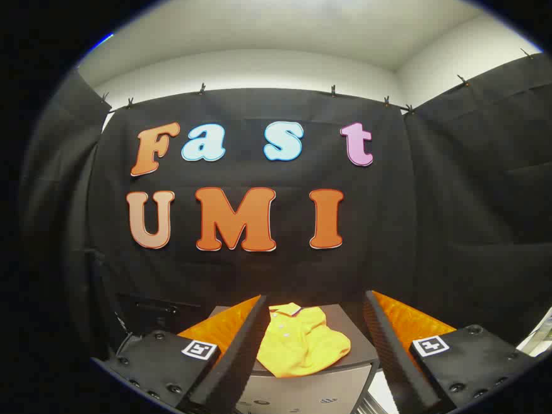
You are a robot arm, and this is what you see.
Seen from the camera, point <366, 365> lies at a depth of 26.1 cm.
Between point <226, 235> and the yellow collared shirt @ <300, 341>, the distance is 68.5 cm.
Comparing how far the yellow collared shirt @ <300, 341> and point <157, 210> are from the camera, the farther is point <157, 210>.
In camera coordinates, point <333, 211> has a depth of 99.8 cm.
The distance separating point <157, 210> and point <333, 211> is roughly 91.8 cm.
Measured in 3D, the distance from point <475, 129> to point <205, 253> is 156.5 cm.
